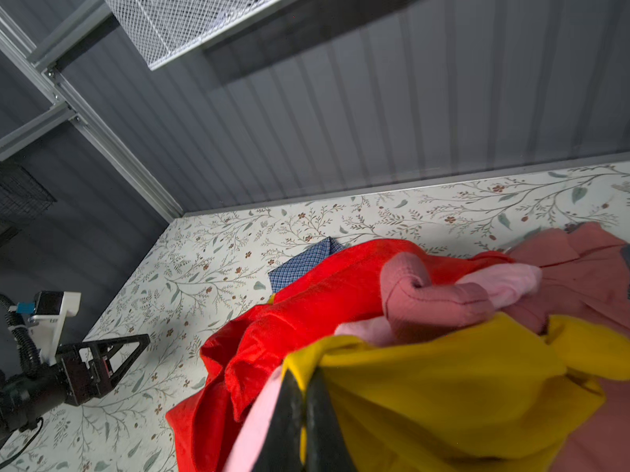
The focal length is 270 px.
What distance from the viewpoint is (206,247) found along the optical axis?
672mm

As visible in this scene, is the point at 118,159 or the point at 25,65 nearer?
the point at 25,65

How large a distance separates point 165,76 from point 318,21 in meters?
0.347

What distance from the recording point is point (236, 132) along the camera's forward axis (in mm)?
597

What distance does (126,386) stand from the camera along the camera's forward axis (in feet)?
1.594

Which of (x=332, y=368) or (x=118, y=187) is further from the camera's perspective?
(x=118, y=187)

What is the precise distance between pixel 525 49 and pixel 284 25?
34.7 centimetres

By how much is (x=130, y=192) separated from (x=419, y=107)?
80.6cm

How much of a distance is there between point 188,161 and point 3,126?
370 millimetres

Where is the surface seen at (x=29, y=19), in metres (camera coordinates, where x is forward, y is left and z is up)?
(0.521, 0.598, 0.427)

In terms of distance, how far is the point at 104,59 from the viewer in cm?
54.3

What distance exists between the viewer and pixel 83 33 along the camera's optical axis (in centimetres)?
48.6

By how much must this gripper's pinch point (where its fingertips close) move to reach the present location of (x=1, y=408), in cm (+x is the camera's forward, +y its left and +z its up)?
(19.7, 35.3, -13.7)

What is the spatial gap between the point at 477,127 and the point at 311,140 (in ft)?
0.992

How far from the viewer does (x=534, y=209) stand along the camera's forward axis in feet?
1.316

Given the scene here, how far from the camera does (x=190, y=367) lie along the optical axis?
0.457 metres

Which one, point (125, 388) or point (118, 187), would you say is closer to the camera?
point (125, 388)

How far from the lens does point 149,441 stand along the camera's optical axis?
0.400m

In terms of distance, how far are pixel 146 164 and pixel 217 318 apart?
0.536 meters

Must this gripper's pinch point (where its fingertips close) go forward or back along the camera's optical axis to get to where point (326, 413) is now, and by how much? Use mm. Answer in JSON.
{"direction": "back", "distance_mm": 24}

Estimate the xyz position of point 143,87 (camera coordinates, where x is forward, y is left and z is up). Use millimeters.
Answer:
(571, 385, 312)

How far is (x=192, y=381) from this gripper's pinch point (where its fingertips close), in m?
0.437

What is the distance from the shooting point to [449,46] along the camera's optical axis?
38.4 centimetres

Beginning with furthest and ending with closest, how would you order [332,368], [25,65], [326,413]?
1. [25,65]
2. [332,368]
3. [326,413]

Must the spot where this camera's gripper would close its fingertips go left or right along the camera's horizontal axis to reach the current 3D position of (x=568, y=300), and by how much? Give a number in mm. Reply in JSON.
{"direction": "right", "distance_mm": 255}

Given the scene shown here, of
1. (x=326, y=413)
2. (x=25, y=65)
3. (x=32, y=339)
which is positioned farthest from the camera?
(x=25, y=65)

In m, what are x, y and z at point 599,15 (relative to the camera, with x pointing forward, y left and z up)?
(0.327, -0.342, 0.248)
